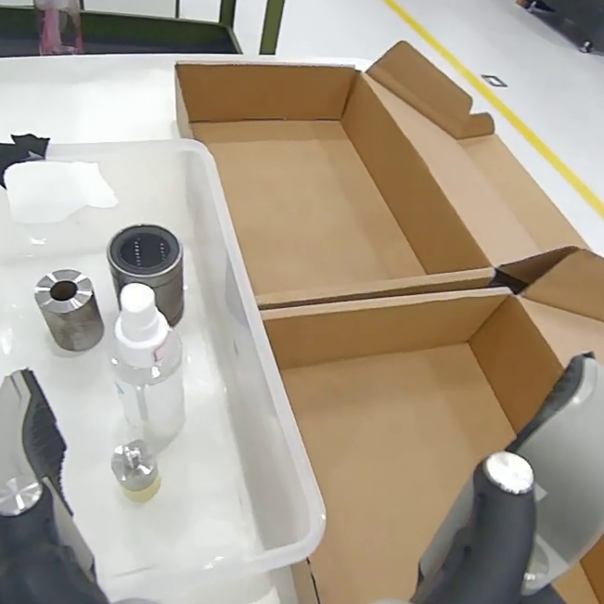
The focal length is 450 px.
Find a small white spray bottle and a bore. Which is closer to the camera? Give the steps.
Small white spray bottle: pixel (146, 363), depth ≈ 22.6 cm
Bore: pixel (63, 291), depth ≈ 31.4 cm
Depths: 22.6 < 31.4
Answer: small white spray bottle
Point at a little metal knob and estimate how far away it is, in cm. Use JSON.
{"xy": [134, 468], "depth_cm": 25.2}
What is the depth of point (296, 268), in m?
0.414
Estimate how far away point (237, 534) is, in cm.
28.7
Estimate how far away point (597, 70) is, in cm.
271.3
